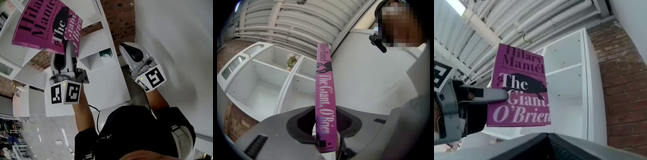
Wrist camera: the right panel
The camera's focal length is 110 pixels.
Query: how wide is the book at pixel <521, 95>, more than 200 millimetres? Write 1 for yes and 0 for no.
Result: 0
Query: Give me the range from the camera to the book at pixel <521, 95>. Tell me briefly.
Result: Measured from the camera, the book at pixel <521, 95> is 270 millimetres away.
